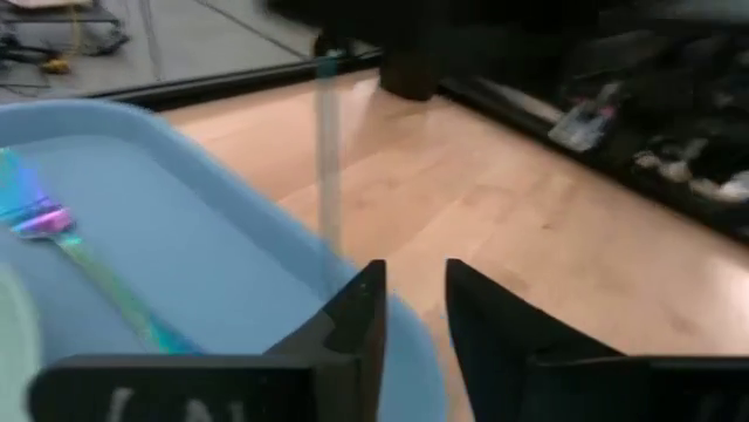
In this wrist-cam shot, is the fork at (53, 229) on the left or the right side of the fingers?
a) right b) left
b) left
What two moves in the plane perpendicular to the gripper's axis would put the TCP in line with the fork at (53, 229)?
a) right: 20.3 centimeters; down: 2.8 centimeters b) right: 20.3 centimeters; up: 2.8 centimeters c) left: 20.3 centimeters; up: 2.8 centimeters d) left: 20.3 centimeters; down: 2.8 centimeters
d) left: 20.3 centimeters; down: 2.8 centimeters
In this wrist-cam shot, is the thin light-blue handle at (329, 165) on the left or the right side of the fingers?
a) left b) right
a) left
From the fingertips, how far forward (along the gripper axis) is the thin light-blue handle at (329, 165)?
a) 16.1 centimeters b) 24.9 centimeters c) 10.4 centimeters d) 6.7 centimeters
b) 24.9 centimeters
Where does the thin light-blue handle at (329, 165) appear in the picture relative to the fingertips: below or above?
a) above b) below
a) above
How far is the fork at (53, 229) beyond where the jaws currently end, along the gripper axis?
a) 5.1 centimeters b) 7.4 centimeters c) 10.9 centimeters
c) 10.9 centimeters
